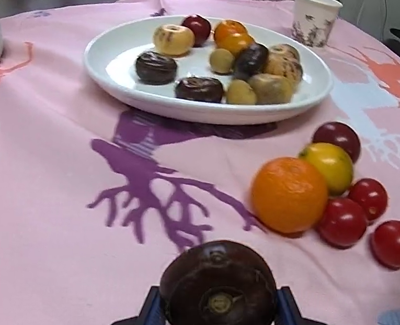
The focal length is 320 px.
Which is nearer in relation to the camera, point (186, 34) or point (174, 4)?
point (186, 34)

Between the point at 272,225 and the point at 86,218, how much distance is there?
0.111 m

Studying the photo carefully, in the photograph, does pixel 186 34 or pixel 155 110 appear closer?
pixel 155 110

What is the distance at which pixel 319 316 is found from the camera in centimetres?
14.7

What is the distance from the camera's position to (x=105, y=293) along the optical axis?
0.150m

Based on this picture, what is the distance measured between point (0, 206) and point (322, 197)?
0.671 feet

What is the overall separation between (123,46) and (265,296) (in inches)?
13.02

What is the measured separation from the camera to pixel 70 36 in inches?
15.65

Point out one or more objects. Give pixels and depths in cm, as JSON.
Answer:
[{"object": "paper cup", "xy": [315, 17], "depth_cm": 40.3}, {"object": "white plate", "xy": [114, 63], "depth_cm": 32.7}, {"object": "dark purple fruit", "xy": [219, 301], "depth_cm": 9.8}, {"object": "pink counter", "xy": [10, 220], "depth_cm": 17.7}]

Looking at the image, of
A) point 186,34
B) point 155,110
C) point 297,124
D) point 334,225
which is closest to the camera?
point 334,225

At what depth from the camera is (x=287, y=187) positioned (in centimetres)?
17.3

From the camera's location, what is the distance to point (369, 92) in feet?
1.169

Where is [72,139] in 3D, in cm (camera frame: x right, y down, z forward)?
(-9.7, -2.0, 23.1)

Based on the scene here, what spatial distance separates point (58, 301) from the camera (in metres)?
0.143

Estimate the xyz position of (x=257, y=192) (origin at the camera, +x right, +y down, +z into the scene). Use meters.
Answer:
(0.033, 0.017, 0.183)

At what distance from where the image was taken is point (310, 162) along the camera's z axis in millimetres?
201

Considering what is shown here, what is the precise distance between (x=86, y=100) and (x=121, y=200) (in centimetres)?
13.4

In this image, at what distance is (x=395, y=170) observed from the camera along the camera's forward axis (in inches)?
9.87
